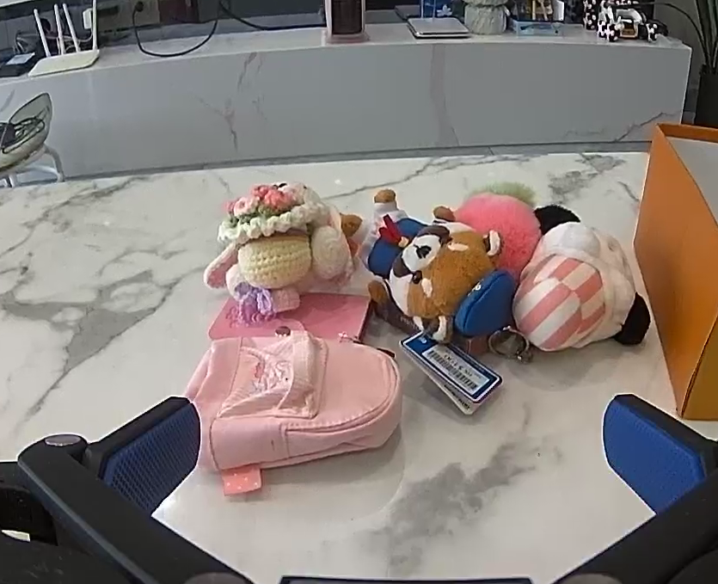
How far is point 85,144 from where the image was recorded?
1.629 m

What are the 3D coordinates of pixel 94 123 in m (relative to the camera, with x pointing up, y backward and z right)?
(0.444, -1.598, -0.724)

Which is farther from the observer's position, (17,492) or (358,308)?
(358,308)

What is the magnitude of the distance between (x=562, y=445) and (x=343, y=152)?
1443 millimetres

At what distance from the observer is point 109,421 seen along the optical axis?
384mm

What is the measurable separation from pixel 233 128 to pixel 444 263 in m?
1.383

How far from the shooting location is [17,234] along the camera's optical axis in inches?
23.35

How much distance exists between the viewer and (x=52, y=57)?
5.314 feet

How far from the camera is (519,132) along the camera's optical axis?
1.707m

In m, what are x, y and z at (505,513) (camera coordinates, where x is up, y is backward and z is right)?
(-0.118, -0.320, 0.075)

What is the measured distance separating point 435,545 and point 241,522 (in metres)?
0.102

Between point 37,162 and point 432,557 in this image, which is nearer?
point 432,557

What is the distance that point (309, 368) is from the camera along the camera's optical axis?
0.346 m

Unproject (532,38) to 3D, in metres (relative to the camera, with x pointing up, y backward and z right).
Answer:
(0.677, -1.583, 0.459)

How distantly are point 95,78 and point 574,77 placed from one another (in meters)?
1.292

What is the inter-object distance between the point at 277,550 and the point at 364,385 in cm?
10.3

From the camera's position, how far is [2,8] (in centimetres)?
162.2

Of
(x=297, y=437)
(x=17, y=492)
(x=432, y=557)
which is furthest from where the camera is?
(x=297, y=437)

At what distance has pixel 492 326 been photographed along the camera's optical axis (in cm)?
39.1

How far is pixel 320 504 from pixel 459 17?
1.688 m

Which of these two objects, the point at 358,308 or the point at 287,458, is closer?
the point at 287,458

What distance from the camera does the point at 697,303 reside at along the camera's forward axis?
0.347 m

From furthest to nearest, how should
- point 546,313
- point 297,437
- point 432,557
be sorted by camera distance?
point 546,313 → point 297,437 → point 432,557
